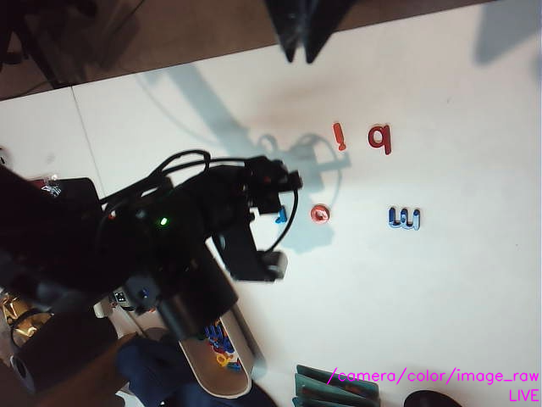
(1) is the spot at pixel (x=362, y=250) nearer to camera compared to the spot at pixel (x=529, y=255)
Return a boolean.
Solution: false
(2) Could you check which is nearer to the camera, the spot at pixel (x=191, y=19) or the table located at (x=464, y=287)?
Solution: table located at (x=464, y=287)
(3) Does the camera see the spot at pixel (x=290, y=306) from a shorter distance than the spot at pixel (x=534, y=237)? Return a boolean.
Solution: false
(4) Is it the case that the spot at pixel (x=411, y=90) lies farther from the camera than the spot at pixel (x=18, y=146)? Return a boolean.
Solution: false
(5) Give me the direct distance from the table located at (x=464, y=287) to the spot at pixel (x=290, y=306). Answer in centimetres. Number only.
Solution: 24.2
